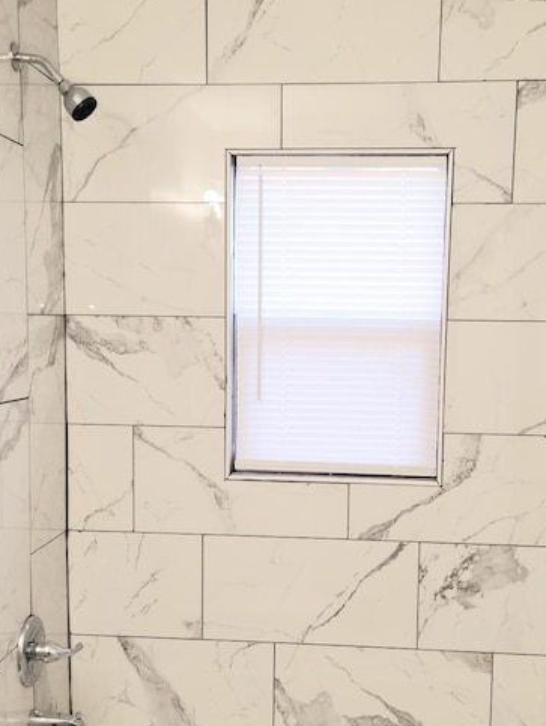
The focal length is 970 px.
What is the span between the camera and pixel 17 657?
2.36 meters

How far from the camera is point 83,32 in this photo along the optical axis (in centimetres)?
272

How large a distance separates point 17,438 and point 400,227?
1165 mm

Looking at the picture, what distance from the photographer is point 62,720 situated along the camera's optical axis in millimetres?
2496

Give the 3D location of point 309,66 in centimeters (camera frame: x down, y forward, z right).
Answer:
(-79, 265, 10)

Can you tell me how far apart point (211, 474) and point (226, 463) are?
5cm

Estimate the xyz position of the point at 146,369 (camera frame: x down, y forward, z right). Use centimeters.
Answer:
(2, 274, -35)

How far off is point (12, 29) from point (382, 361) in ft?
4.11

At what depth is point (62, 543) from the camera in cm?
275

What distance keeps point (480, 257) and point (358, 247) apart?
336mm

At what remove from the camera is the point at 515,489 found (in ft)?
8.58

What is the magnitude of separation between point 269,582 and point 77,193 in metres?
1.22

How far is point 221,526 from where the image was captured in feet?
8.94

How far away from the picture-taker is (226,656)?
2.73 m

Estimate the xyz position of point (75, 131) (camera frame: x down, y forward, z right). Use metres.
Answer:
(-0.63, 2.74, -0.54)

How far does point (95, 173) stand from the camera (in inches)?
108

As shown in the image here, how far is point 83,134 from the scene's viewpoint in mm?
2738

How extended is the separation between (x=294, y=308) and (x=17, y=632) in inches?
44.6
